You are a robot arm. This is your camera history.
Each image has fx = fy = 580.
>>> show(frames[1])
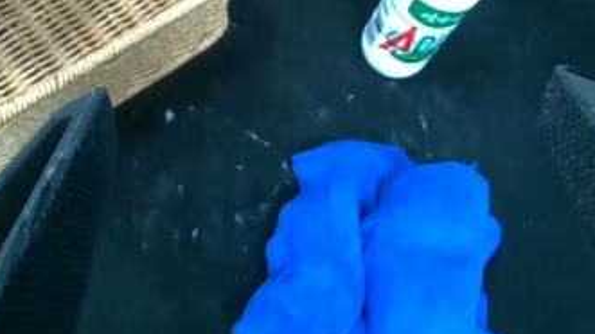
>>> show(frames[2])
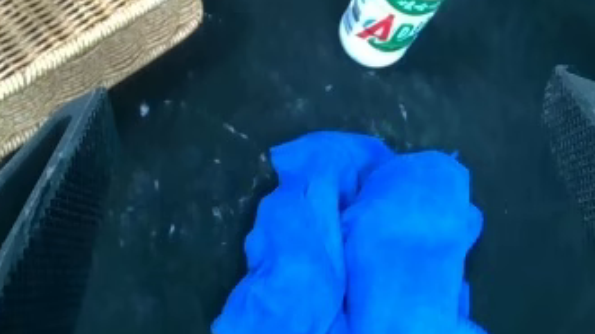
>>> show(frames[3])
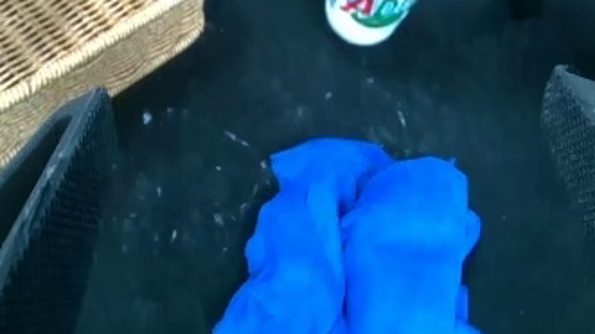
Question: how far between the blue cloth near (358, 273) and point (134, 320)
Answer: roughly 12.8 cm

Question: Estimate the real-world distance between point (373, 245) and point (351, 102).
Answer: roughly 12.5 cm

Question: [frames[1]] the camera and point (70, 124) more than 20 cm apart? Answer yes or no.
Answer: no

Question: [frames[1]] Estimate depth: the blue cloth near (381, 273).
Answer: roughly 32.1 cm

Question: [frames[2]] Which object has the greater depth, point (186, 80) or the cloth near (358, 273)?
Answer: point (186, 80)

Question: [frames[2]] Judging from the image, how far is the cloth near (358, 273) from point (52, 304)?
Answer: roughly 24.0 cm

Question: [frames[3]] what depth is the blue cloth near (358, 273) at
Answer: roughly 32.1 cm

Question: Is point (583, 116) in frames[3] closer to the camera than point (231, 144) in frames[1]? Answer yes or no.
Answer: yes

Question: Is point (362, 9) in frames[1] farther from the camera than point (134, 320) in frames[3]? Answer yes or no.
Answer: yes

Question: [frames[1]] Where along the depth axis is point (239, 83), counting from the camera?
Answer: roughly 39.5 cm

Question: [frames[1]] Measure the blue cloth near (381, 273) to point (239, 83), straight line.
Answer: roughly 16.1 cm

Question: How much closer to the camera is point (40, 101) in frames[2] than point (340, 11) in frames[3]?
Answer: 7.3 cm

